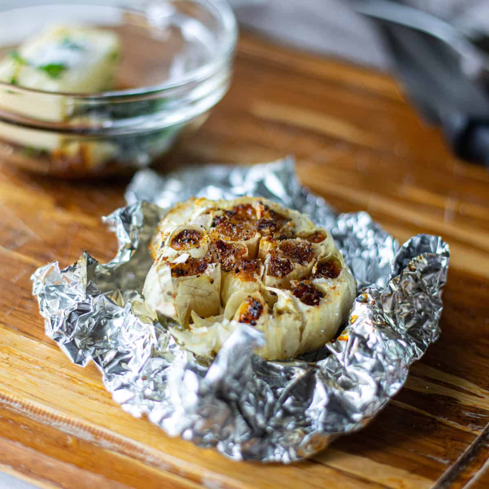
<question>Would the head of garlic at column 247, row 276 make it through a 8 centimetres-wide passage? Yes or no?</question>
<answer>yes</answer>
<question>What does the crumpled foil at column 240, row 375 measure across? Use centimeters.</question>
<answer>11.5 centimetres</answer>
